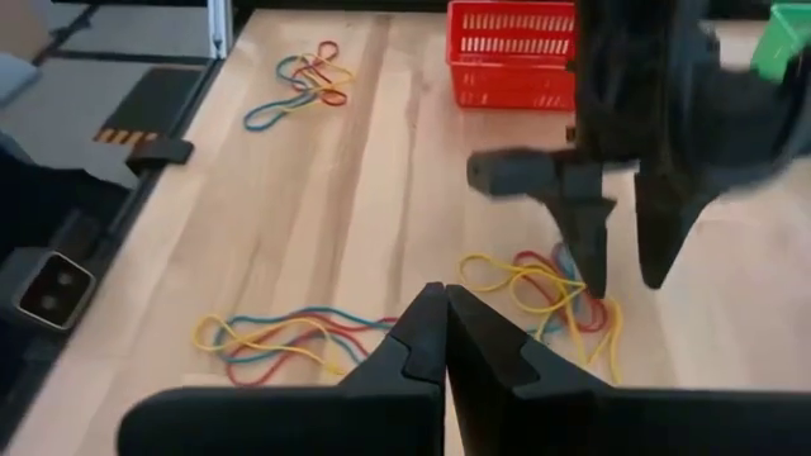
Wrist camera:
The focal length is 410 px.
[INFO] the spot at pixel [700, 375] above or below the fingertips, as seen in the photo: Below
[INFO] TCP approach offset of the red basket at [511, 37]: 40.2cm
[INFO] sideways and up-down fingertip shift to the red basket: Right by 10.2cm, up by 9.6cm
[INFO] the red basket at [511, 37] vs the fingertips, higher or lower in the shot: Higher
